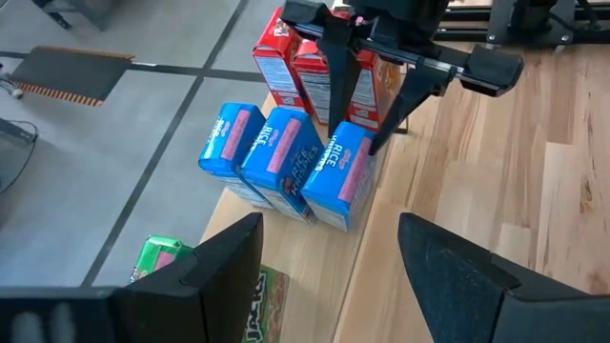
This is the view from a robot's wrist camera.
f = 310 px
The along-axis distance from the fingertips to the blue cereal box seen at [240, 122] works out to 199 millimetres.
The along-axis distance from the fingertips to the red box seen at [377, 85] works out to 239 millimetres.
The along-axis distance from the fingertips to the green cereal box seen at [263, 325] works out to 124 millimetres.
Taken left-right from the claw, the green cereal box seen at [263, 325] is located 51 millimetres left.
Relative to the end effector, the blue cereal box seen at [240, 122] falls on the left.
